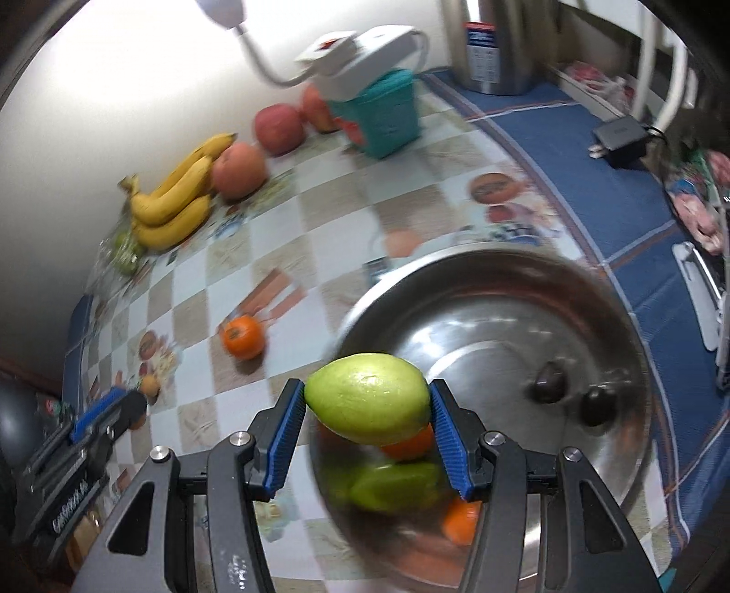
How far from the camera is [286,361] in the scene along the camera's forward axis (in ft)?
0.740

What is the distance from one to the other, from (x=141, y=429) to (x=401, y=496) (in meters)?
0.337

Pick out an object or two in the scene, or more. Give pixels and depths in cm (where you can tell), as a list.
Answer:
- green guava [367,403]: 9.8 cm
- steel bowl [524,273]: 16.8 cm
- black charger [620,138]

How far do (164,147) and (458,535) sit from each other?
606 millimetres

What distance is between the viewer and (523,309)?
17.7 centimetres

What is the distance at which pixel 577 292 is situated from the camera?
0.497 ft

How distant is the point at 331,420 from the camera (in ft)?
0.344

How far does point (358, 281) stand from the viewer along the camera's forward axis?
0.228 m

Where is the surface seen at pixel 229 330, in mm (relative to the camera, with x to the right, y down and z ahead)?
(-112, 13, 215)

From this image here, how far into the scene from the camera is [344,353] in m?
0.184

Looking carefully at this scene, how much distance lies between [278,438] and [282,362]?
15.1 cm

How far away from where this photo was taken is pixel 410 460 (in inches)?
6.05

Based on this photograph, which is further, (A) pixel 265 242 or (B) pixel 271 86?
(B) pixel 271 86

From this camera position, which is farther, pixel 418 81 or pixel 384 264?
pixel 418 81

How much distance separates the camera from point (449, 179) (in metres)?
0.238

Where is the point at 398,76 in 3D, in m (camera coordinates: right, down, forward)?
(0.033, -0.228, 0.196)

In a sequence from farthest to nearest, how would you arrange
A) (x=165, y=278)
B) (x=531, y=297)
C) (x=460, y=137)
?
(x=165, y=278)
(x=460, y=137)
(x=531, y=297)

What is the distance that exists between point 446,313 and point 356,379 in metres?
0.115
